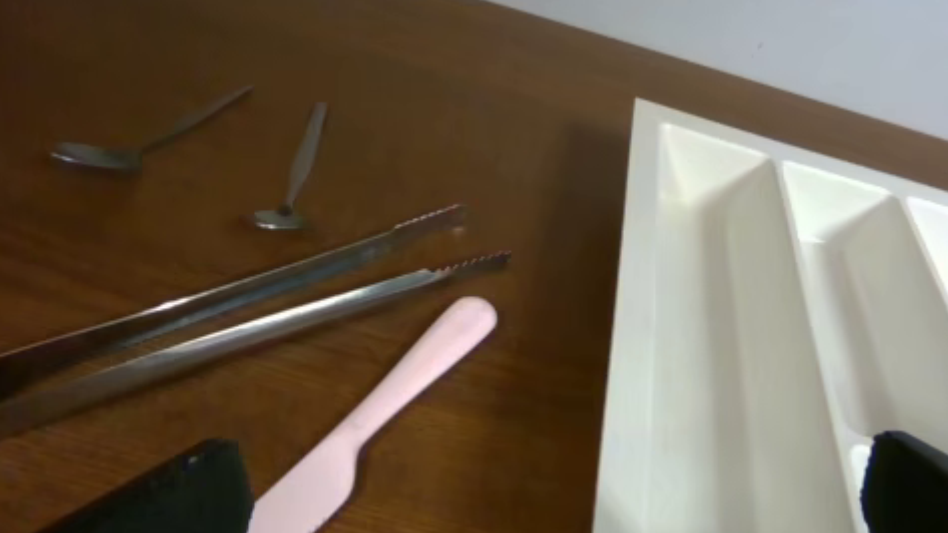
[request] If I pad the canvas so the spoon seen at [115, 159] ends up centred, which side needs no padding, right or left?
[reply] right
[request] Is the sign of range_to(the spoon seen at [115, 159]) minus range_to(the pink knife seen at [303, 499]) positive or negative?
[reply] positive
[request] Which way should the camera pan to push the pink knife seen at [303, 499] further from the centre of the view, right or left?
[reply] right
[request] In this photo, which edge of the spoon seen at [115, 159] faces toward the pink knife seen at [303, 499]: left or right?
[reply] right
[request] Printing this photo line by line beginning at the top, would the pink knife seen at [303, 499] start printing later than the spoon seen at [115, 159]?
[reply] yes
